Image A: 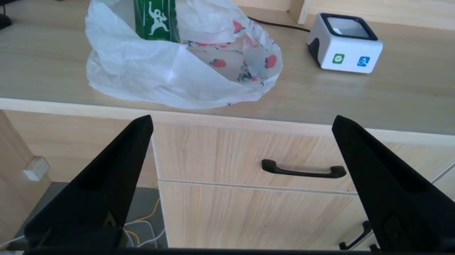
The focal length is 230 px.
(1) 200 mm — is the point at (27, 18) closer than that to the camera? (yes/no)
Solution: No.
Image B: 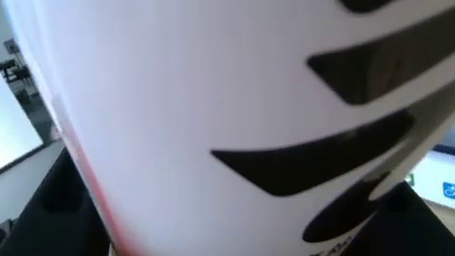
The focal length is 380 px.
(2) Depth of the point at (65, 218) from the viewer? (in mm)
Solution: Roughly 77 mm.
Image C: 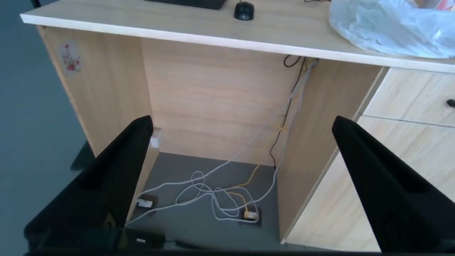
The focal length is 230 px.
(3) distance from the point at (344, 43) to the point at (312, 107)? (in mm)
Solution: Roughly 402 mm.
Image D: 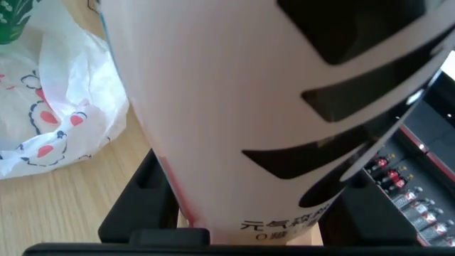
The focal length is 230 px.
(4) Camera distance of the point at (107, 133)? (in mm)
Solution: Roughly 243 mm.
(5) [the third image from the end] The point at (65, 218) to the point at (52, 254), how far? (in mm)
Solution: Roughly 9 mm.
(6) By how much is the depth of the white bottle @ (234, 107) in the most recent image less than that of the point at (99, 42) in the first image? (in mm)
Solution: 176 mm.
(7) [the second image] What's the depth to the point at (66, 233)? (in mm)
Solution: Roughly 74 mm.
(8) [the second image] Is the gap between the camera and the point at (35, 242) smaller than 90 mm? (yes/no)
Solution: Yes.
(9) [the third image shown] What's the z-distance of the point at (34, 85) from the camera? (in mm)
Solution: Roughly 1693 mm.
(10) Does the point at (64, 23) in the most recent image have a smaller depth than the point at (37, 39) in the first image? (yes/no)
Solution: Yes.
